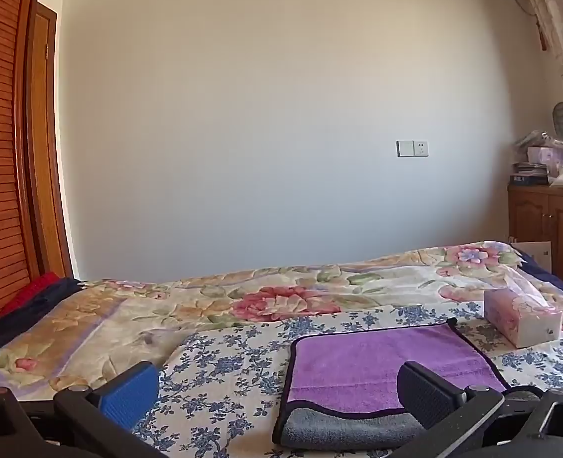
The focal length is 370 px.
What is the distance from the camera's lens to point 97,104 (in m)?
1.819

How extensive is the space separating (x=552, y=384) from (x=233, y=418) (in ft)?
1.352

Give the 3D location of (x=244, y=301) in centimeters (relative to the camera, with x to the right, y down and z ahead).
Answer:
(-9.6, 18.5, 93.6)

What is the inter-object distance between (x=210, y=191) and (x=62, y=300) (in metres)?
1.122

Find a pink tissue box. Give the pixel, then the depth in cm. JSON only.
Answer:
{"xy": [523, 317], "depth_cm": 46.7}

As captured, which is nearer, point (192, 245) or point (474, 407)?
point (474, 407)

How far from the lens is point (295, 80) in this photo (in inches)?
70.99

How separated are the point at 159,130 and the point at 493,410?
6.493 feet

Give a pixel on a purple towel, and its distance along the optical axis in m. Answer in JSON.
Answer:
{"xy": [376, 362], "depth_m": 0.498}

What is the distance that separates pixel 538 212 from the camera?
1.552 metres

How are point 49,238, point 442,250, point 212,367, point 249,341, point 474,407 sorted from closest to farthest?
point 474,407 → point 212,367 → point 249,341 → point 442,250 → point 49,238

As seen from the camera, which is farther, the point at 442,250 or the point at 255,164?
the point at 255,164

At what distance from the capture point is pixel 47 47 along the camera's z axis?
166.5 centimetres

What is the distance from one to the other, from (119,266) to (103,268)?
0.104 m

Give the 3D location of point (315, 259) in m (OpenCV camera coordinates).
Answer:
(0.174, 0.158, 1.906)

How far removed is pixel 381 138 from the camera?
72.07 inches

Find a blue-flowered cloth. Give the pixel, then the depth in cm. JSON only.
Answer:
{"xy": [227, 372], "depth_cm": 52.3}

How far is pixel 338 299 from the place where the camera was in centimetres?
89.8

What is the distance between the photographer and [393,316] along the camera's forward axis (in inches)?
26.86

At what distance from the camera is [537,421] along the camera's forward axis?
0.063m
